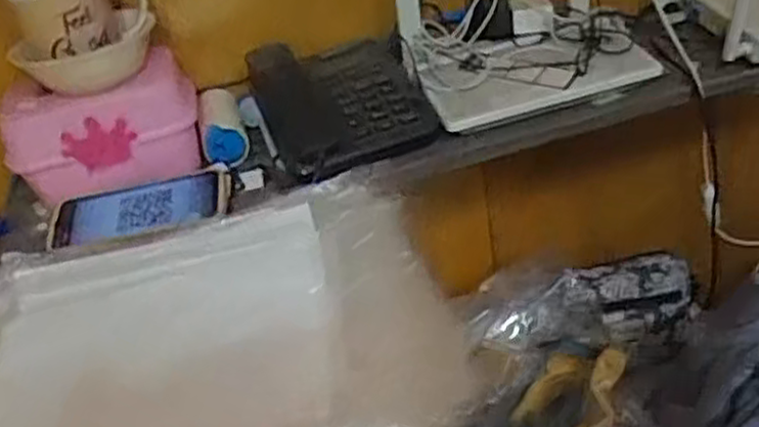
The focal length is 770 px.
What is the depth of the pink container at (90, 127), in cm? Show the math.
Edges: (3, 149), (197, 103)
Physical size ≈ 19.4 cm
Size in the image = sqrt((197 - 3)^2 + (149 - 103)^2) = 199 px
Distance from the camera = focal length * physical size / size in the image = 770 * 19.4 / 199 = 75.1 cm
